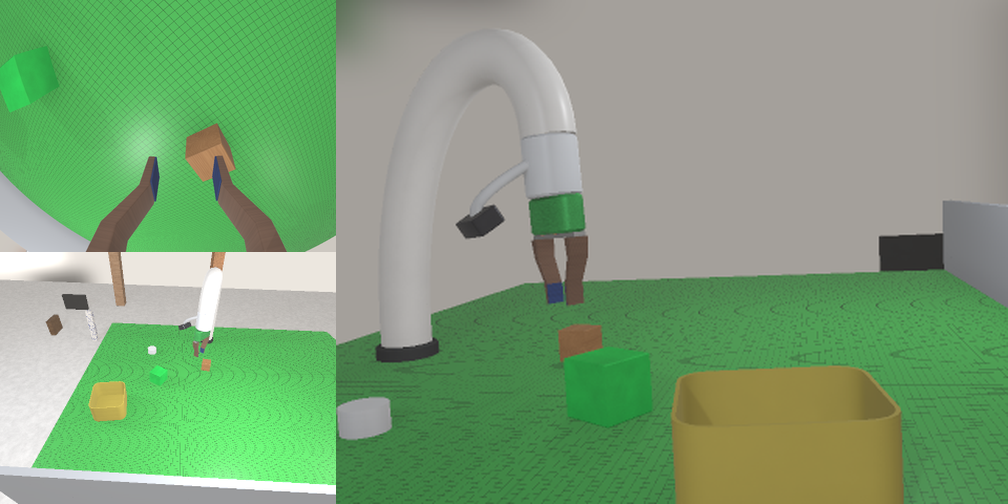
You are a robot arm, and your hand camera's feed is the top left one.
Operator: For my depth test, please say which of the surface at column 217, row 229 and the block @ column 206, row 151 is the farther object.
Robot: The surface at column 217, row 229.
Operator: For my depth test, please say which of the surface at column 12, row 151 and the surface at column 187, row 109 is the farther object.
Robot: The surface at column 12, row 151.
Operator: For my depth test, please say which of the surface at column 270, row 107 and the surface at column 168, row 238 is the farther object.
Robot: The surface at column 168, row 238.
Operator: I want to know how far the surface at column 143, row 5 is from the camera. Roughly is fine.
Robot: Around 15 cm.
Operator: In this picture, how far from the camera is the surface at column 204, row 157? Roughly is fine.
Robot: Around 18 cm.
